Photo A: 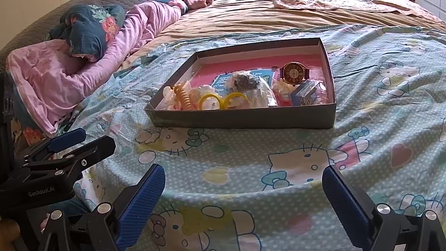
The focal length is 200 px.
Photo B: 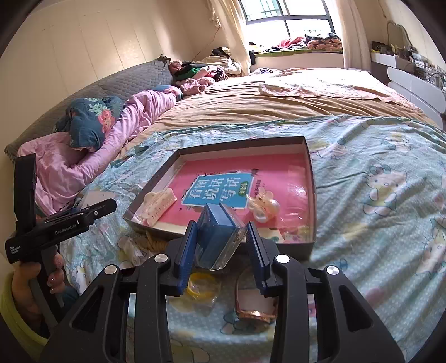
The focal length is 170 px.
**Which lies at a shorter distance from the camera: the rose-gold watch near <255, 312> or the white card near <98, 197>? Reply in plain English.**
For the rose-gold watch near <255, 312> versus the white card near <98, 197>, closer to the camera is the rose-gold watch.

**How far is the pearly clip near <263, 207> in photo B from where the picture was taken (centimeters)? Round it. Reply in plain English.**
From the lens, the pearly clip near <263, 207> in photo B is about 22 centimetres away.

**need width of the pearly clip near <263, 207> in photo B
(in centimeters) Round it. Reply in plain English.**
Edge to edge, the pearly clip near <263, 207> in photo B spans 3 centimetres.

